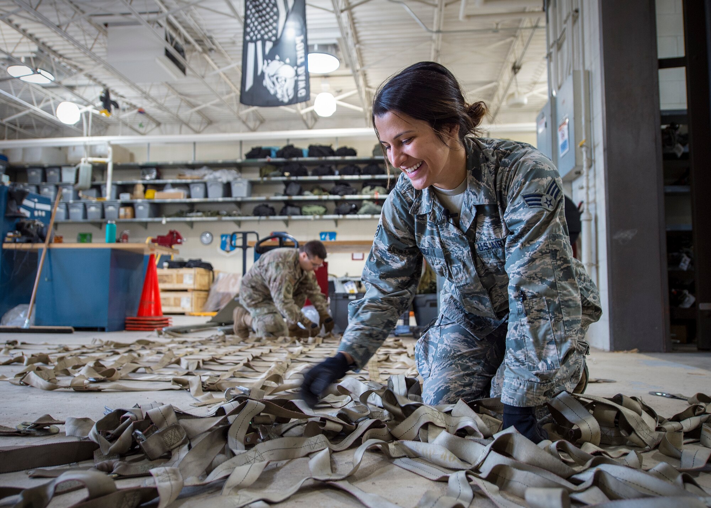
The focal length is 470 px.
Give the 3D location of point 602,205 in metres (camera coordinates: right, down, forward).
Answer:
(1.93, -0.38, 3.66)

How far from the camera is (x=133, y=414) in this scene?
1.23 metres

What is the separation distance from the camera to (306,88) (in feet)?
16.5

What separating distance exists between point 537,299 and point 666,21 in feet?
14.5

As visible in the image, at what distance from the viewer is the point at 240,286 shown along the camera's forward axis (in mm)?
4625

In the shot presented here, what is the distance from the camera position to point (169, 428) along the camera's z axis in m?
1.16

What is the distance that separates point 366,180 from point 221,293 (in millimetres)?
4169

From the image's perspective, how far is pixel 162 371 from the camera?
2461mm

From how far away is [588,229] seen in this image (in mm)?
3852

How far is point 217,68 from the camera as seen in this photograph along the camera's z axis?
980 centimetres

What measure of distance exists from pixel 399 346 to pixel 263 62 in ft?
10.7

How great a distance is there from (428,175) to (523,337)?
0.49 meters

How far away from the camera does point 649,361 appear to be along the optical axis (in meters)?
2.97

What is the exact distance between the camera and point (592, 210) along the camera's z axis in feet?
12.8

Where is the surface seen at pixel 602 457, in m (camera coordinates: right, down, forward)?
(0.52, 0.43, 0.98)

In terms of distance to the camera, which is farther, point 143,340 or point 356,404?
point 143,340

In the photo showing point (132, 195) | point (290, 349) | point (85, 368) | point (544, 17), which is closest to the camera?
point (85, 368)

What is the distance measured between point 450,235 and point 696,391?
1.43 metres

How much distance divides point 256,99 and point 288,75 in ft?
1.46

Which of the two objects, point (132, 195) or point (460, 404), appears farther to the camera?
point (132, 195)

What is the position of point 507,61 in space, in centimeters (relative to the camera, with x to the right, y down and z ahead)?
(311, -393, 958)

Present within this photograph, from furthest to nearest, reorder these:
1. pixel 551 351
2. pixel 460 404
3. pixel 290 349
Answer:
1. pixel 290 349
2. pixel 460 404
3. pixel 551 351

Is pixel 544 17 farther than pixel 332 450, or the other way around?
pixel 544 17
